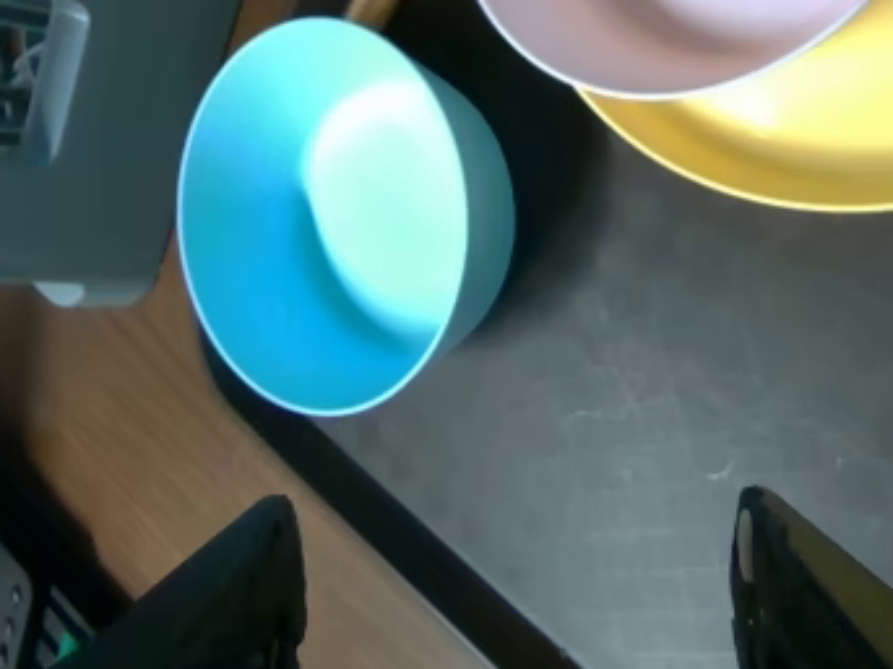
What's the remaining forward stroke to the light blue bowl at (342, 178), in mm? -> 218 mm
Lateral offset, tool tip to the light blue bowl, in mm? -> left: 59 mm
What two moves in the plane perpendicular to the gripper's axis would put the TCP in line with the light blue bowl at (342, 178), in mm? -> left: 59 mm and down: 30 mm
